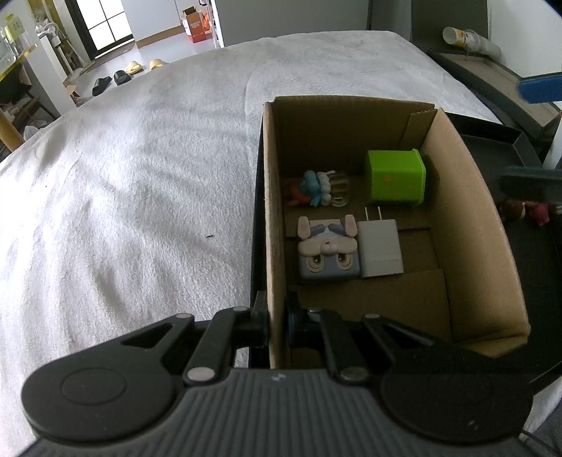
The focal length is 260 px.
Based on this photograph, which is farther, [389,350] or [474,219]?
[474,219]

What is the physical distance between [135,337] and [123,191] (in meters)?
0.251

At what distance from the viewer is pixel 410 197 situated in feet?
0.683

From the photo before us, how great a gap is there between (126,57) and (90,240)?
9.362 feet

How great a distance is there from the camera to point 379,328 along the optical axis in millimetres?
81

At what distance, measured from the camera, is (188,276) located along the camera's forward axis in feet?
0.718

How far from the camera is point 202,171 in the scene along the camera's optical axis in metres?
0.273

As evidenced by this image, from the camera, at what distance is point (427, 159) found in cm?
20.7

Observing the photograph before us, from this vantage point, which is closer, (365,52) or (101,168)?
(101,168)

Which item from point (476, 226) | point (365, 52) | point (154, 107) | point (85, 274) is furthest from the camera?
point (365, 52)

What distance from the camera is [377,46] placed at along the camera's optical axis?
1.451 ft

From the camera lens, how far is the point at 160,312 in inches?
8.17

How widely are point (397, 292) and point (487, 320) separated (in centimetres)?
8.1

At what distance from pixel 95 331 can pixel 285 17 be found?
5.506 ft

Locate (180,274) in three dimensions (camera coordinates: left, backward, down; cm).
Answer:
(8.7, -22.0, 3.5)

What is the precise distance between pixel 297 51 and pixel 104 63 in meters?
2.960

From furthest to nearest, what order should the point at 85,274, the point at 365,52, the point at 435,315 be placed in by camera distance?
1. the point at 365,52
2. the point at 85,274
3. the point at 435,315

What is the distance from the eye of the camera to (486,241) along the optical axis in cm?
14.5

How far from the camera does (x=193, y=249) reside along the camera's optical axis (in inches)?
9.04

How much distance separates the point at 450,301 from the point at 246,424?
211 mm

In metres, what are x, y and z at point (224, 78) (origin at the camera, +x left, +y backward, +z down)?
(0.091, -0.381, -0.263)

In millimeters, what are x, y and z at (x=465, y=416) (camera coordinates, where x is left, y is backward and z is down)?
(-41, -35, 40)

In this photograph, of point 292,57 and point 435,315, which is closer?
point 435,315
